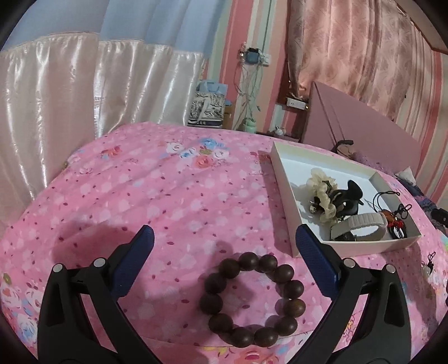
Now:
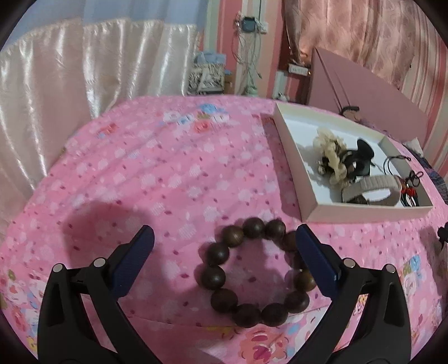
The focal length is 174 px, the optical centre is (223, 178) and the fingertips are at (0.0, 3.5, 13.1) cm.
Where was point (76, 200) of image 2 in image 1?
[78, 219]
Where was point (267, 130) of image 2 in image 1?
[264, 168]
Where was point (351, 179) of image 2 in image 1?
[340, 217]
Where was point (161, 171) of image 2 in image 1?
[164, 203]
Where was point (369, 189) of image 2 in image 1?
[356, 227]
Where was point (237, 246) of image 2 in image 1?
[233, 277]
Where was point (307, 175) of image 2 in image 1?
[298, 213]
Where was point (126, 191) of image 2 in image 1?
[131, 218]
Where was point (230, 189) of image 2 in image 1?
[228, 225]
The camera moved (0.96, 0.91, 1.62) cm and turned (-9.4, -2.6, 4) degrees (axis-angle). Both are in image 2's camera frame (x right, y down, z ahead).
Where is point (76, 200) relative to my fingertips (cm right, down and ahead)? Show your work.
Match in image 1: (78, 219)
Lens distortion: too large to triangulate
Depth by eye ~ 13.7 cm
Right of the camera ~ -16.2 cm
Down from the camera ~ 2.4 cm
Offset = (right, down, depth) - fingertips = (-16.2, 2.4, 13.7) - (0.0, 3.5, 13.1) = (-16.2, -1.1, 0.6) cm
If I closed now, would that point be between the fingertips? no
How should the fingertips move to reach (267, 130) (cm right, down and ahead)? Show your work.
Match in image 1: (264, 168)
Lens distortion: small
Without the rotation = (264, 168) rotated by (9.4, 2.6, -4) degrees = (272, 135)
Disparity in x = 272 - 267 = 5 px, too small to triangulate
Depth by eye ~ 28.5 cm
Right of the camera ~ 7.6 cm
Down from the camera ~ -8.4 cm
Offset = (right, down, depth) - fingertips = (7.6, -8.4, 28.5) - (0.0, 3.5, 13.1) = (7.6, -11.9, 15.4) cm
If I closed now, would that point be between the fingertips? no
